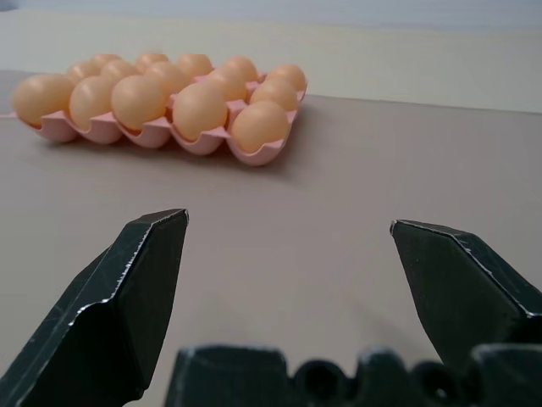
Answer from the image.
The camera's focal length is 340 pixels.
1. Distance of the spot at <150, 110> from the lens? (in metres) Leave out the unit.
0.235
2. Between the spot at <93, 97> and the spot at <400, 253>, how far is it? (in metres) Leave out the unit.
0.239
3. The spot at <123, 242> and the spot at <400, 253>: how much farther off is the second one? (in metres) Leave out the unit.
0.030
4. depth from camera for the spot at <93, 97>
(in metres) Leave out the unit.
0.242
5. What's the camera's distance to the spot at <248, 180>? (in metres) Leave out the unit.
0.240
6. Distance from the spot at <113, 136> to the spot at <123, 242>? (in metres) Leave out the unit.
0.215
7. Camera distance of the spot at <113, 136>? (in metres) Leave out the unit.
0.255
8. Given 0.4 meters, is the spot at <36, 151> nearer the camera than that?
yes
